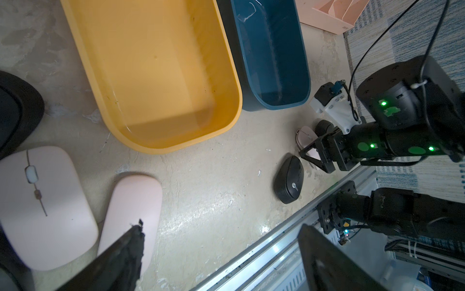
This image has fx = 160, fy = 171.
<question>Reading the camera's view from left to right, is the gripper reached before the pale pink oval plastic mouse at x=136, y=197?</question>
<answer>No.</answer>
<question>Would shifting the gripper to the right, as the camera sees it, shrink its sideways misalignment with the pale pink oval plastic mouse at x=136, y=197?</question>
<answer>No.</answer>
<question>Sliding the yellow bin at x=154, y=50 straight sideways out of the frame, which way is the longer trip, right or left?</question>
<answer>Right.</answer>
